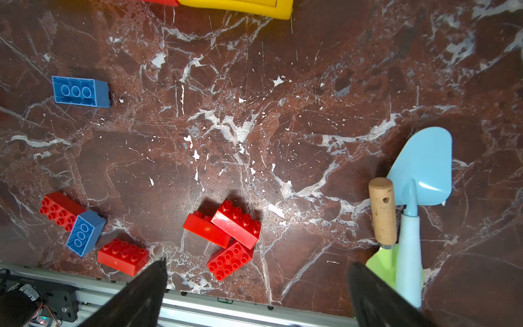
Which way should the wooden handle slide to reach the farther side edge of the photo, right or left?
left
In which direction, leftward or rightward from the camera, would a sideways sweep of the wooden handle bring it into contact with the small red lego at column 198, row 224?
leftward
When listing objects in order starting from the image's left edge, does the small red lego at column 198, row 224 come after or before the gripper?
before
